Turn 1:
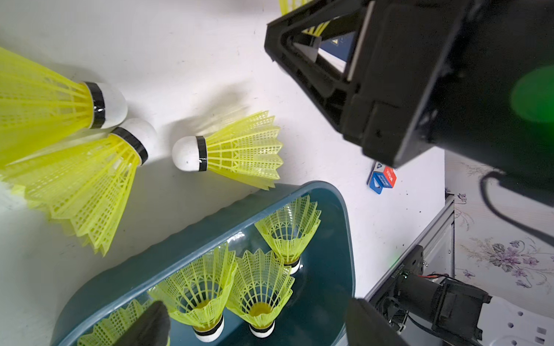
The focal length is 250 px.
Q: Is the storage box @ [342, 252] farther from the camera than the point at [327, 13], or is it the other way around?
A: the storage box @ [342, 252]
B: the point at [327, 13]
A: A
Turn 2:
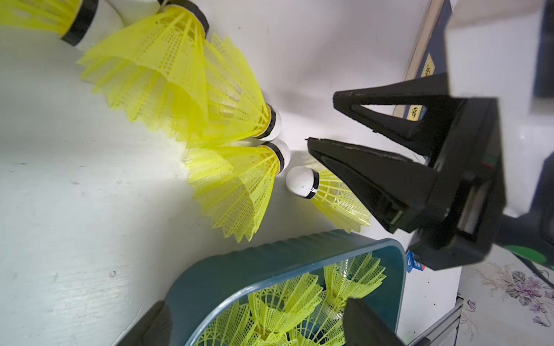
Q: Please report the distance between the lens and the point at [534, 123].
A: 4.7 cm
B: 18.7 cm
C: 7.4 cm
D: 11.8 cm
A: C
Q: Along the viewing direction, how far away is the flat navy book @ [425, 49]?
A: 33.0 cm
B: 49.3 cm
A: A
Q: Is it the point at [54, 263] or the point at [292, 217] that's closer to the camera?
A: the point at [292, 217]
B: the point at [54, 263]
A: B
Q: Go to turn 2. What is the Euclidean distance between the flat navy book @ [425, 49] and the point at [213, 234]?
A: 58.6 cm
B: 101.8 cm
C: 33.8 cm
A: C
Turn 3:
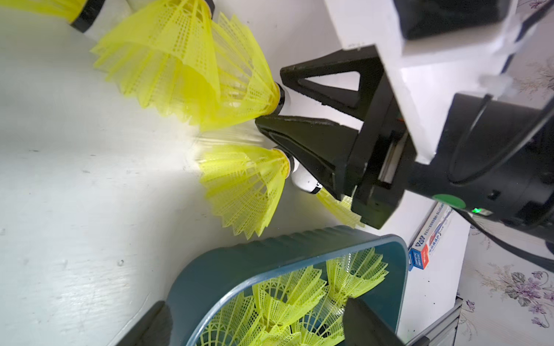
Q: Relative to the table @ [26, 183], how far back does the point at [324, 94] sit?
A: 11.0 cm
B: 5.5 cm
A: B
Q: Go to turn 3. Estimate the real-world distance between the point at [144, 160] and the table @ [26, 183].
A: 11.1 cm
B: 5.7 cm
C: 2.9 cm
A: B
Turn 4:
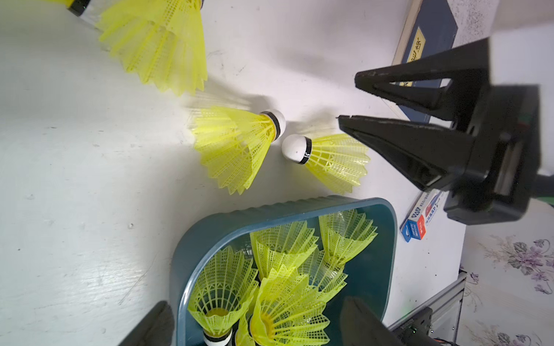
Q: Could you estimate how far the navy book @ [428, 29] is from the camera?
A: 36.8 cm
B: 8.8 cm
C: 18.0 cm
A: A
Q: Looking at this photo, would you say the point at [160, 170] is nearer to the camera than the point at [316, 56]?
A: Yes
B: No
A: A
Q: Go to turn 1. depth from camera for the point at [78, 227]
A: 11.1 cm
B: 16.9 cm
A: A
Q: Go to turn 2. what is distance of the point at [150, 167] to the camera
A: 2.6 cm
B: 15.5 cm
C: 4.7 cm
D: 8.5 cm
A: B
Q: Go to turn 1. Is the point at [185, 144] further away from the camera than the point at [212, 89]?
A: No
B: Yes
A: A
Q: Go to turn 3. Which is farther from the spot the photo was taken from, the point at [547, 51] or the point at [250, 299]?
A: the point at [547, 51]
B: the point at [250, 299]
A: A
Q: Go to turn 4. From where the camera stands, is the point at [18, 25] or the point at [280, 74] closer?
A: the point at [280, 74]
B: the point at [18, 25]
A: B
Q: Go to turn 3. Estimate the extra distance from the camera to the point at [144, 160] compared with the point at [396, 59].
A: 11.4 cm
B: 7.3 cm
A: B
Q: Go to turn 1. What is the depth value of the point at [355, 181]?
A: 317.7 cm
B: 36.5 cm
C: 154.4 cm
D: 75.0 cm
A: B
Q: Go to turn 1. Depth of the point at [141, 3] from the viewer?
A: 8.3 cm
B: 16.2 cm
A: B
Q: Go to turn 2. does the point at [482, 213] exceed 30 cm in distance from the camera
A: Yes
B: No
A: B
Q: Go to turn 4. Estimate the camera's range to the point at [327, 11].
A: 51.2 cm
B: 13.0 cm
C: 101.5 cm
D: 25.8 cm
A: D
